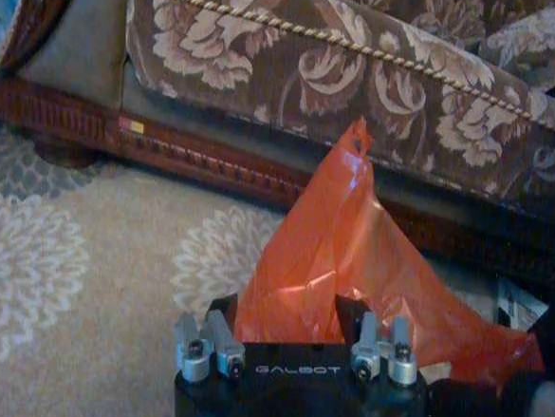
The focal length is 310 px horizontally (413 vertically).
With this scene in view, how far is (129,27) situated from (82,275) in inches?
14.83

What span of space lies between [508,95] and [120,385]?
3.023 feet

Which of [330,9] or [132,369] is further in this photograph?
[330,9]

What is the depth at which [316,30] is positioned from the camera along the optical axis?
0.604 metres

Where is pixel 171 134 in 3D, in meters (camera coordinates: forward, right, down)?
(0.737, -0.256, -0.134)

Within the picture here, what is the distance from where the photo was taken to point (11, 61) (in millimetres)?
636

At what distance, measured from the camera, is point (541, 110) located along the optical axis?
736 millimetres

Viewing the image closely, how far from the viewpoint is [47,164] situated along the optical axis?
2.483 ft

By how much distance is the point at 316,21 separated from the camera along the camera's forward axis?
606mm

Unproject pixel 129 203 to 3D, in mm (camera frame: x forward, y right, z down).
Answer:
(757, -366, -9)

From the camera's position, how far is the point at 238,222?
2.732 feet

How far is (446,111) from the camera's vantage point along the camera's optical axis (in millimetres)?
681

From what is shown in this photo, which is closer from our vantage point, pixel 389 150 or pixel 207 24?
pixel 207 24

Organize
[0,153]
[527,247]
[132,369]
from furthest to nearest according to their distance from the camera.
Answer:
[527,247], [0,153], [132,369]

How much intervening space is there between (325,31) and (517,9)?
3.582 ft

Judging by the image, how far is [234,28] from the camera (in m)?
0.580

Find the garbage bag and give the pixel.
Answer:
(345, 259)

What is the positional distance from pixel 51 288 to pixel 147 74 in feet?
1.166
